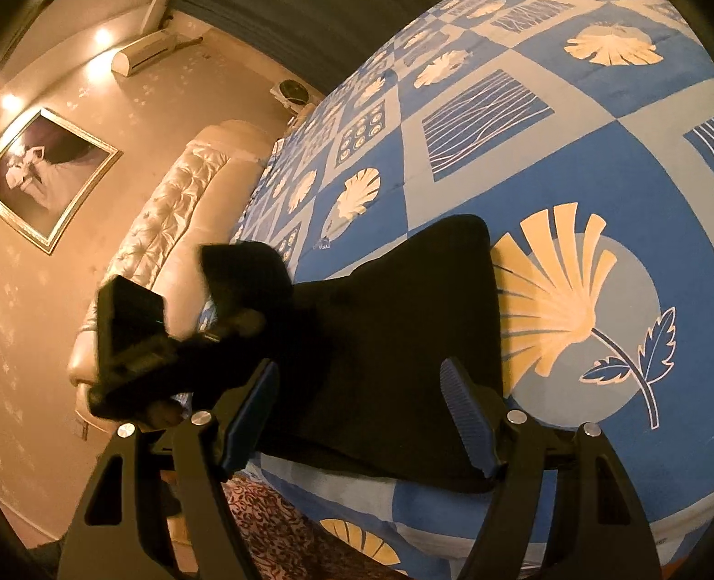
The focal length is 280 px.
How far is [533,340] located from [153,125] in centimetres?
249.1

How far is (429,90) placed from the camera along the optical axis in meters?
0.364

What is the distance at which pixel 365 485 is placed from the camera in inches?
6.81

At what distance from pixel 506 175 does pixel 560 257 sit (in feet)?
0.294

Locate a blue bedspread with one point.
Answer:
[588, 145]

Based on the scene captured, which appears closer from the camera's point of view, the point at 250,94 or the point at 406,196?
the point at 406,196

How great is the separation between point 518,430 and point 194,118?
2.564 meters

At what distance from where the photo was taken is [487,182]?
202 millimetres

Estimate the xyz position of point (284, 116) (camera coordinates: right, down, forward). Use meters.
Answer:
(-0.681, -1.623, 2.203)

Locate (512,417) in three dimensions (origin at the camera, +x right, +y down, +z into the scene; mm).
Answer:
(45, 37, 66)

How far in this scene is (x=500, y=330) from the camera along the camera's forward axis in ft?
0.501

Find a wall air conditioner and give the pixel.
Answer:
[145, 51]

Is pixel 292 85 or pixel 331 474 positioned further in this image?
pixel 292 85

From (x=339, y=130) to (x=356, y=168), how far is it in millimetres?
334

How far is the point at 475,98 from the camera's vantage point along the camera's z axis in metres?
0.255

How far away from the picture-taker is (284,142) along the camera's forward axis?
61.35 inches

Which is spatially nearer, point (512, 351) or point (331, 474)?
point (512, 351)

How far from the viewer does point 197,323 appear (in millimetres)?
1104

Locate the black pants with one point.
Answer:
(396, 341)

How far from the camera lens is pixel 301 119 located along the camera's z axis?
177.1 cm

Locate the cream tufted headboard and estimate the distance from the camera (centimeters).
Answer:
(186, 209), 126.8 centimeters
